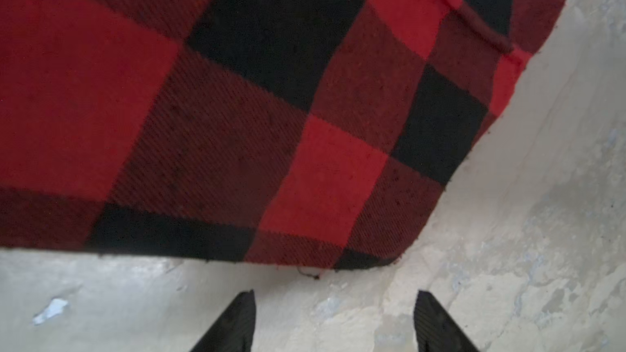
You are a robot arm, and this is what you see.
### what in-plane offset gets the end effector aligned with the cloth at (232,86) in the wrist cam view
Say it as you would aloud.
Three centimetres to the left, then seven centimetres up.

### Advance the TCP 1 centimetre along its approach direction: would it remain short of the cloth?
Yep.

